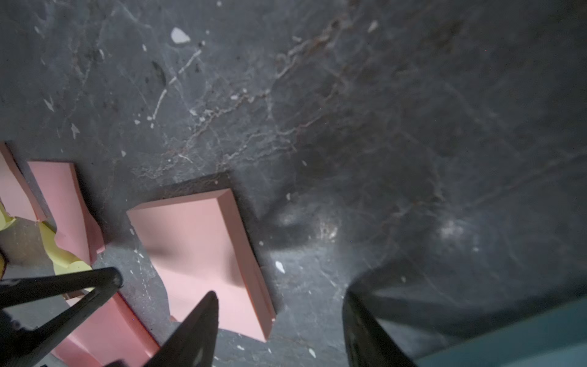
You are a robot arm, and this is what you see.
> How far back from the lens is the point at [344, 239]?
Around 8.9 cm
> Using depth, how far is the point at [344, 239] from the point at [96, 288]?
Around 17.1 cm
> Judging from the image, how far is the point at [468, 141] from the point at [99, 258]?
Around 28.8 cm
